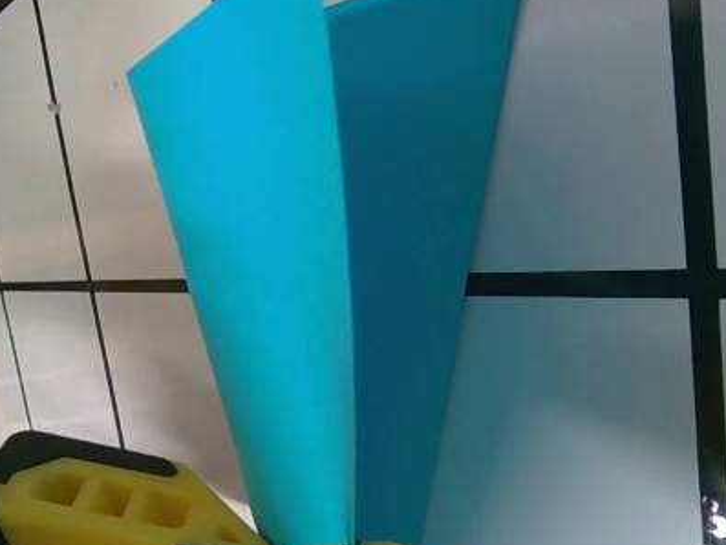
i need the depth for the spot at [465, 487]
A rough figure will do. 13 centimeters.
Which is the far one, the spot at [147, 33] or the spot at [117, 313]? The spot at [117, 313].
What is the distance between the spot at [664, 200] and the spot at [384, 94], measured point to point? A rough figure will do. 5 centimeters.
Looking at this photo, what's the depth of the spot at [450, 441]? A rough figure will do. 13 centimeters.
